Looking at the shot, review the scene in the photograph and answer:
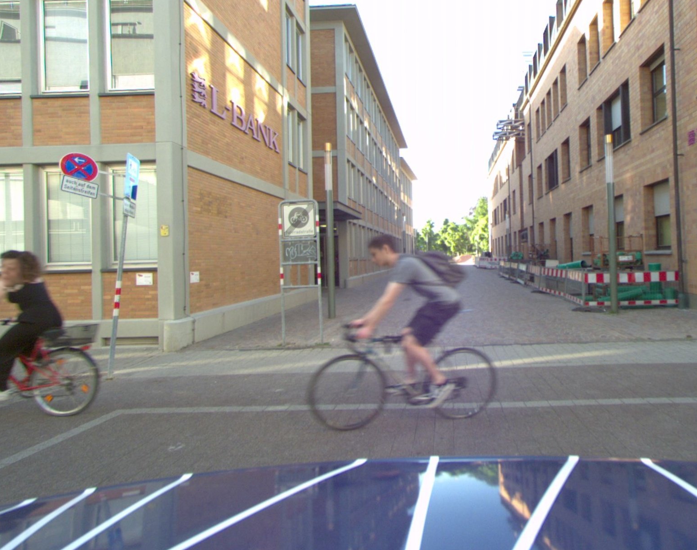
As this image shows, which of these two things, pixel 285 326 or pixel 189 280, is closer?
pixel 189 280

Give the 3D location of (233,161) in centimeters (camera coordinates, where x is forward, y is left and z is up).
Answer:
(1049, 257, 273)

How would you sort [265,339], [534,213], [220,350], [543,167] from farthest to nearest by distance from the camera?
1. [534,213]
2. [543,167]
3. [265,339]
4. [220,350]

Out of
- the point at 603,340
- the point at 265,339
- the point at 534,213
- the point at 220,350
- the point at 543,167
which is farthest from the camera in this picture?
the point at 534,213

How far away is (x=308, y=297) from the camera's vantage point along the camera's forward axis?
48.9ft

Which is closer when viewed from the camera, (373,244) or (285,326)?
(285,326)

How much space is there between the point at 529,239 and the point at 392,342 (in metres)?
28.5

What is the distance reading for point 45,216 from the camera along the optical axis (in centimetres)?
895

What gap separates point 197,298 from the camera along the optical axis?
30.0ft

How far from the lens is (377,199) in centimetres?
3008

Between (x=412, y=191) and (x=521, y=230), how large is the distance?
27.6 metres

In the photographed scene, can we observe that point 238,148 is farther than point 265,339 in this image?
Yes

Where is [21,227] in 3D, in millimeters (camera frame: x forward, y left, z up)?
(8829, 5684, 909)

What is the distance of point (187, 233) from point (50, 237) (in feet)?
7.67

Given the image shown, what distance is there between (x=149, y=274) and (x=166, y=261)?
51 cm

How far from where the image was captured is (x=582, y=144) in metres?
16.5

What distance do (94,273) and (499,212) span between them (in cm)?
4533

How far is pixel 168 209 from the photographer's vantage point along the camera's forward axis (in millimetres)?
8158

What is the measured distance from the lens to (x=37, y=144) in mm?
8717

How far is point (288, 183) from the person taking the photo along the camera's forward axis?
13722 mm

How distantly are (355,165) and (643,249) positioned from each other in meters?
15.8

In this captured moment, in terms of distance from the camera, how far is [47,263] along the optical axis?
29.4 feet

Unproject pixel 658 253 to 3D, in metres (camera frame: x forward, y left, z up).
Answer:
(10.88, -9.47, 0.61)
